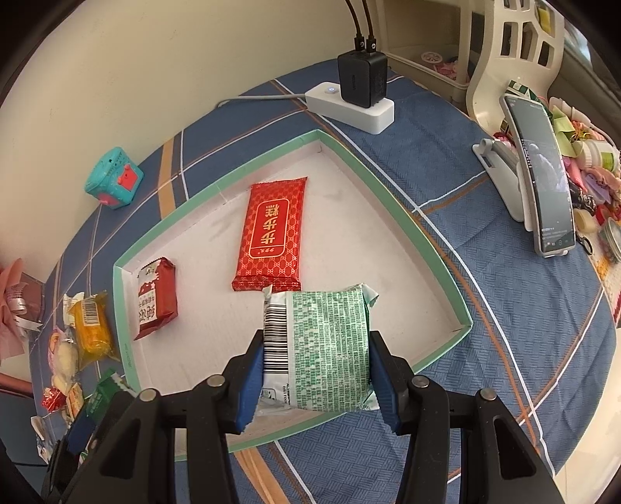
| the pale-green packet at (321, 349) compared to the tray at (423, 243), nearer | pale-green packet |
